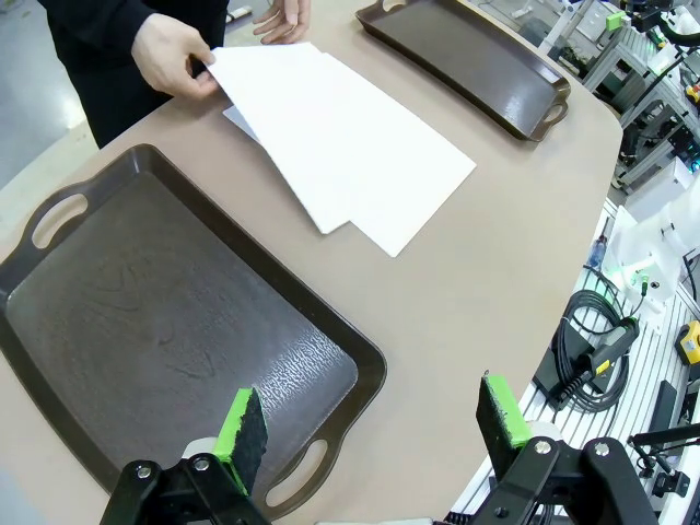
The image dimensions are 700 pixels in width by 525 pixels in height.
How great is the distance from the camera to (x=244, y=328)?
387 millimetres

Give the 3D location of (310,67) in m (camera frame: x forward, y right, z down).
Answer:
(0.554, -0.057, -0.306)

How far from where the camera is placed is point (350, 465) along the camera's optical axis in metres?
0.363

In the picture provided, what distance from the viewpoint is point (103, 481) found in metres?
0.281

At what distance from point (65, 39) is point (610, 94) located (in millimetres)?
2674

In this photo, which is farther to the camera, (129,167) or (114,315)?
(129,167)

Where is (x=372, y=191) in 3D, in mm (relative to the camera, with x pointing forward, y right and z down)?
(488, 32, -93)

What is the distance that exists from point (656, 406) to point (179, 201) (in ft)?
3.189

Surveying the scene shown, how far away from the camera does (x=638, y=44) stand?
148.3 centimetres

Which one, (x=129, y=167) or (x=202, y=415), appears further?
(x=129, y=167)

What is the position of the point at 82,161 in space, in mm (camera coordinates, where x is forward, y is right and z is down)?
(1323, -1081, -428)

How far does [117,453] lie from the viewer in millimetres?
309

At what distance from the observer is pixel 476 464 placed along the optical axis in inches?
15.24

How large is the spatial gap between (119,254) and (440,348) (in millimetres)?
372

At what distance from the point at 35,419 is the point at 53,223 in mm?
224

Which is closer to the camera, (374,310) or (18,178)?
(374,310)

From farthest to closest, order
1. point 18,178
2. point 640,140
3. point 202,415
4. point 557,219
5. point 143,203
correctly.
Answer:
point 640,140
point 18,178
point 557,219
point 143,203
point 202,415

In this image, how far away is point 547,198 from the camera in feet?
1.839

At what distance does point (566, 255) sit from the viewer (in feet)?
1.731

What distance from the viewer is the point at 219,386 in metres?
0.360

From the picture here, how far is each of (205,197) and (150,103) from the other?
446 millimetres

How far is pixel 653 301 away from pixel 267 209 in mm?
827

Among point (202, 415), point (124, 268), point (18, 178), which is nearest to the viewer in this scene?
point (202, 415)
